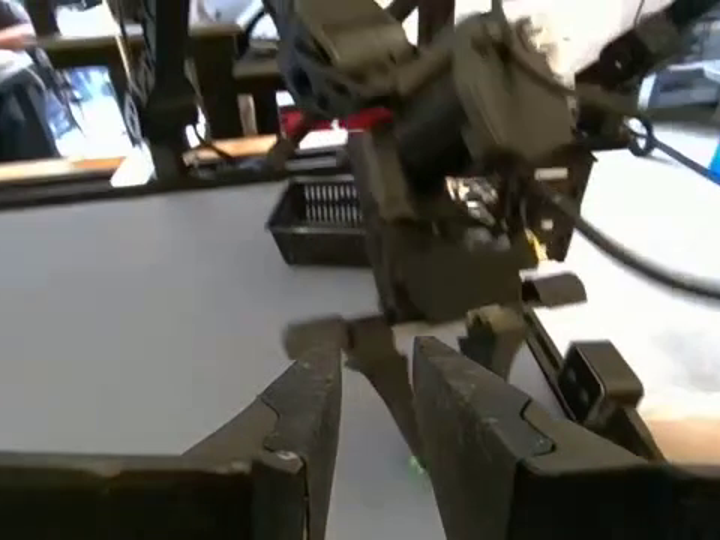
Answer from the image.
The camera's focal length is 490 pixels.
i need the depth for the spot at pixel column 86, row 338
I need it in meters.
Approximately 0.429 meters.
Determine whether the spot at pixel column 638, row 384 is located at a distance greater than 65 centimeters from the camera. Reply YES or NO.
NO
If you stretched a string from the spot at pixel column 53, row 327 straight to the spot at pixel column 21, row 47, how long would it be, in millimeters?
Approximately 2275 millimeters.
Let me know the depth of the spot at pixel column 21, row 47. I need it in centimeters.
204.1 centimeters from the camera.
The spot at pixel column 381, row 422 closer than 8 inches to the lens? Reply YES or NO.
NO
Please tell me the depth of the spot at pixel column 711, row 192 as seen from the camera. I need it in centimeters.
Somewhere near 224.5 centimeters.
